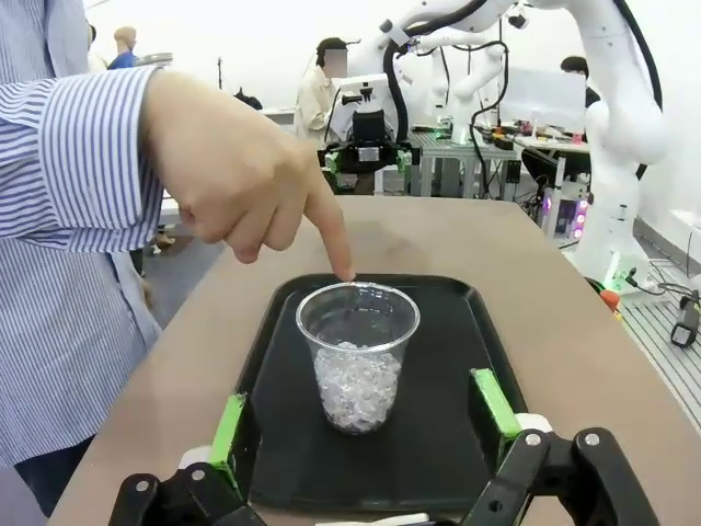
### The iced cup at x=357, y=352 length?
119 mm.

